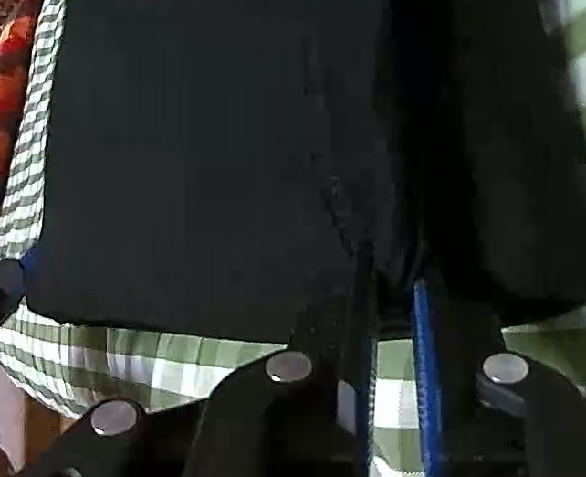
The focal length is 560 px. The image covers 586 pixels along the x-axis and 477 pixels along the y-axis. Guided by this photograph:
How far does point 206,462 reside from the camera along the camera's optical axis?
0.07 m

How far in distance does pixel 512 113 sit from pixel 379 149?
3.3 centimetres

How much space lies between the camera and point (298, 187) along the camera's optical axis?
0.13m

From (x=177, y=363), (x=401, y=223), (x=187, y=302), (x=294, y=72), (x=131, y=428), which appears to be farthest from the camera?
(x=177, y=363)

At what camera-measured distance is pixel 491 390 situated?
0.240 ft

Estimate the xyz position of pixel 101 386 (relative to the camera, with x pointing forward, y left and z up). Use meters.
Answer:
(0.316, 0.115, -0.091)

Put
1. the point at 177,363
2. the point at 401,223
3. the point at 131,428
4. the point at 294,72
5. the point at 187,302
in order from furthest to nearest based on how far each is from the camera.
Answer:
the point at 177,363 → the point at 187,302 → the point at 294,72 → the point at 401,223 → the point at 131,428

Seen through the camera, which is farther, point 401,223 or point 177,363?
point 177,363

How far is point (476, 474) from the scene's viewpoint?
67mm

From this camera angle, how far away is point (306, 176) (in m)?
0.13

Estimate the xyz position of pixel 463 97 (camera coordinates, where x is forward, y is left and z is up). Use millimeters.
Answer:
(116, -37, 31)

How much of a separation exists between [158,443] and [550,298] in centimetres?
8.2

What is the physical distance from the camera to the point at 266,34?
0.14 m

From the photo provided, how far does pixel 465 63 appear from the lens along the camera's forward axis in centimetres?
11.8

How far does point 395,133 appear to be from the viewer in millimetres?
110

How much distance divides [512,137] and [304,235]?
0.170 feet

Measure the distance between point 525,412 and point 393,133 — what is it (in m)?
0.06

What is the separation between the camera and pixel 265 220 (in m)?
0.14

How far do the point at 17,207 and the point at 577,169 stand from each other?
66.0cm

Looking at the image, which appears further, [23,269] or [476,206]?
[23,269]

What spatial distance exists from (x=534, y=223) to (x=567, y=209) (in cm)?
1.1

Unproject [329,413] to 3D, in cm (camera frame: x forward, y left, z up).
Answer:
(7.9, -0.5, -2.6)

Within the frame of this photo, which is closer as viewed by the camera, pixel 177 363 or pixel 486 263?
pixel 486 263
